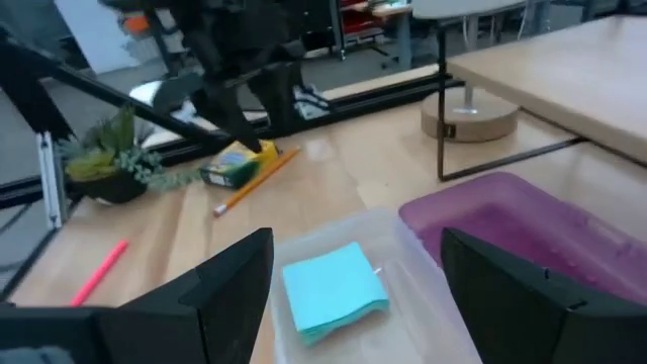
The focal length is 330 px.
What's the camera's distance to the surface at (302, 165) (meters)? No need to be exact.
0.49 meters
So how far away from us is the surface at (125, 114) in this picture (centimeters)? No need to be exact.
48 centimeters
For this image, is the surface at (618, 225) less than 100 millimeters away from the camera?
No
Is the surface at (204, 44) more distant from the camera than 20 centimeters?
Yes
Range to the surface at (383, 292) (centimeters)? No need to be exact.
26 centimeters
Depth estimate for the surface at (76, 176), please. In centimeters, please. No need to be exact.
45 centimeters
